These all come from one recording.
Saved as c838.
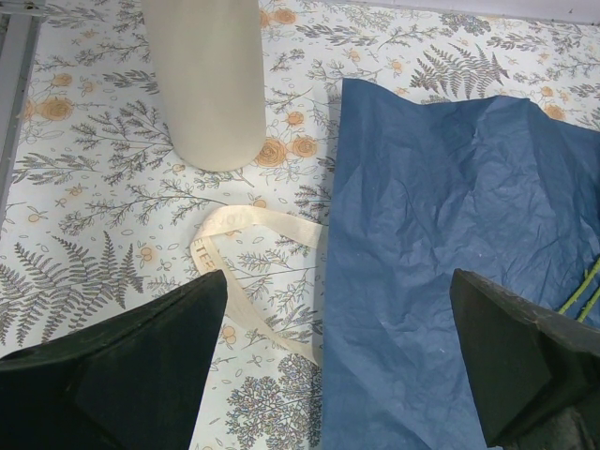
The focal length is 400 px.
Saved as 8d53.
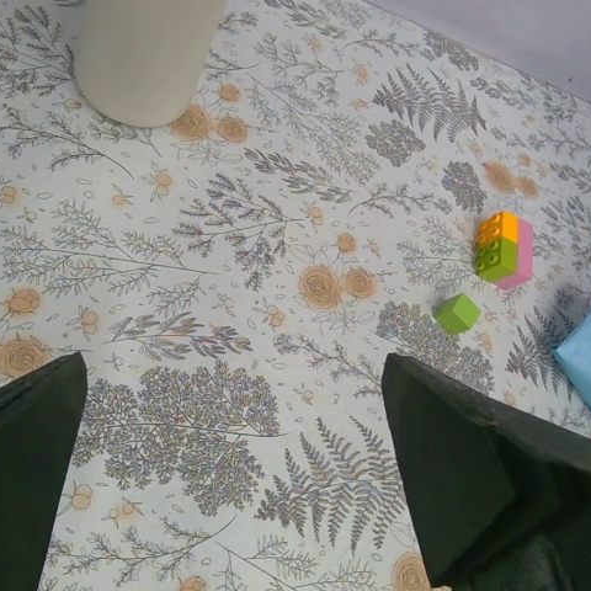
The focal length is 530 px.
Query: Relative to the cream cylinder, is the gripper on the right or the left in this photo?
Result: Right.
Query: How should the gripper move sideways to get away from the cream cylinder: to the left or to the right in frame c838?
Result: Right.
